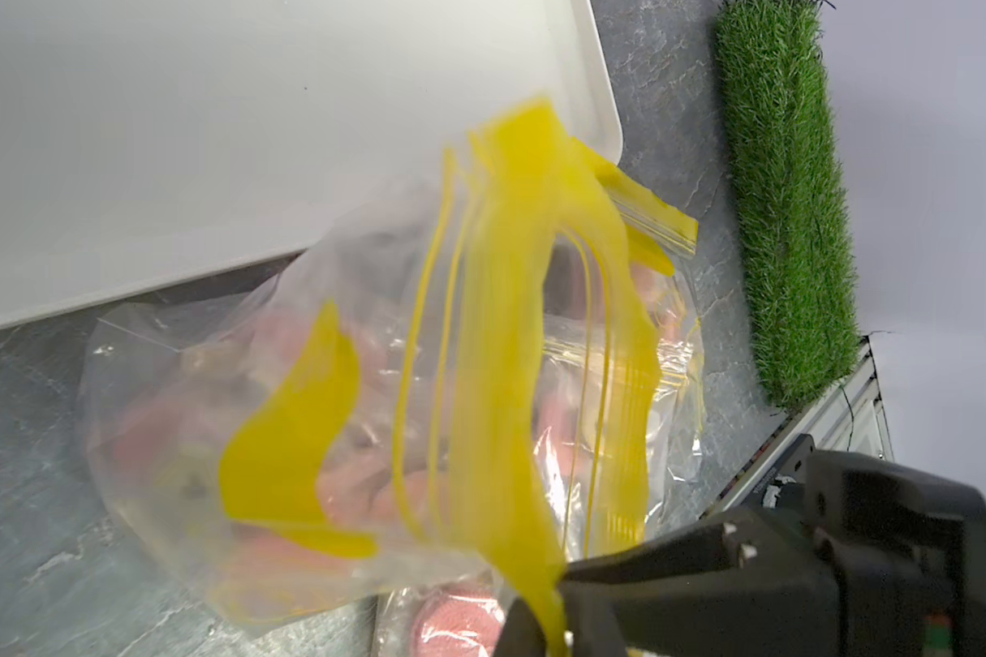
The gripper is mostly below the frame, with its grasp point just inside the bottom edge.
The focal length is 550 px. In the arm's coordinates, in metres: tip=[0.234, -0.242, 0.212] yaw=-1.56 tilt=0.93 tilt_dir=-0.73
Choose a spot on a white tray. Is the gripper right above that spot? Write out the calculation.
White tray: pixel (112, 54)
Where the gripper would land: (548, 627)
Offset right in the image ≈ -0.064 m
Offset up in the image ≈ 0.164 m
Image right, in the arm's axes = (cos(yaw), sin(yaw)) = (cos(-1.56), sin(-1.56)) = (0.011, -1.000)
Image up, in the arm's axes = (-sin(yaw), cos(yaw)) = (1.000, 0.011)
Move = offset right · image right + offset up · image up = -0.064 · (0.011, -1.000) + 0.164 · (1.000, 0.011) = (0.163, 0.066) m
Goal = tip + move = (0.234, -0.242) + (0.163, 0.066) = (0.397, -0.176) m
Distance to move = √(0.163² + 0.066²) = 0.176 m
Lined up (within 0.02 m)? 0.176 ≥ 0.02, so no
